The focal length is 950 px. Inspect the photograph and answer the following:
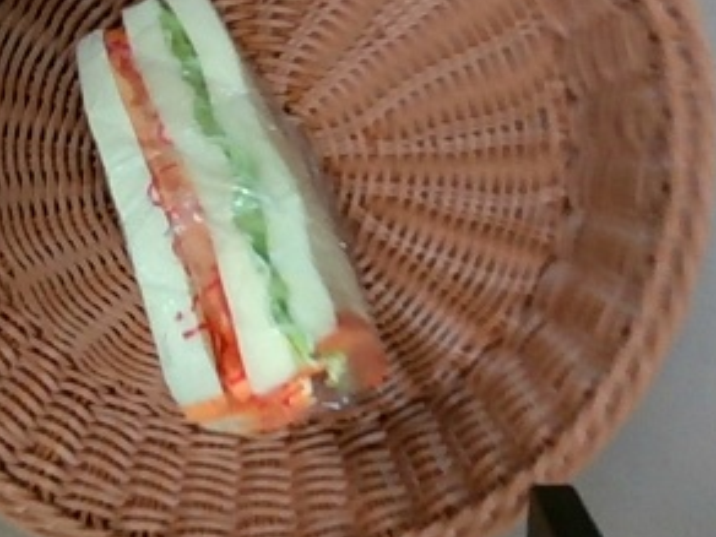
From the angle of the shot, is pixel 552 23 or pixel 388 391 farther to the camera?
pixel 388 391

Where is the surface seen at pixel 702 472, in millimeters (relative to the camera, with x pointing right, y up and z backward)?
(133, -78, -372)

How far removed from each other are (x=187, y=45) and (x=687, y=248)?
0.539ft

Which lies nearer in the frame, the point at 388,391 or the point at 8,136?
the point at 8,136

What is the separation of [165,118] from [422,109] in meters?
0.094

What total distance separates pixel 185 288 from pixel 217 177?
0.033m

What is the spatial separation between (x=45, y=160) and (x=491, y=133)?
0.513ft

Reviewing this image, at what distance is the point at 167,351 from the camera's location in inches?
9.14

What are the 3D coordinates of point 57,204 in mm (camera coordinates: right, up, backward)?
(-108, 23, -340)

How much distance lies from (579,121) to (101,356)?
7.62 inches

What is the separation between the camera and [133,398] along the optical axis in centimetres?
36.5

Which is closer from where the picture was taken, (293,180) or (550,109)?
(293,180)

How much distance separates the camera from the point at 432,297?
0.342 m

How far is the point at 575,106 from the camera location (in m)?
0.320

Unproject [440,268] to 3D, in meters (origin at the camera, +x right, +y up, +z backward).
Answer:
(0.029, 0.000, -0.338)

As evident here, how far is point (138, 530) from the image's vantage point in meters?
0.339

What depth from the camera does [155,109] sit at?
0.270m

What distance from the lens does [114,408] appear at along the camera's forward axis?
364 mm

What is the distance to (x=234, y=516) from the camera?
0.347 m

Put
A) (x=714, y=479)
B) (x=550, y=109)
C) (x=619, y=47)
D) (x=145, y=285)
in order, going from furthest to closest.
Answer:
(x=714, y=479) → (x=550, y=109) → (x=619, y=47) → (x=145, y=285)

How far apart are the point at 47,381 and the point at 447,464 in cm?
14.9

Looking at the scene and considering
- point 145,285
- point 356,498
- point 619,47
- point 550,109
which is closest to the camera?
point 145,285

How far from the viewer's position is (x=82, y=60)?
294 mm
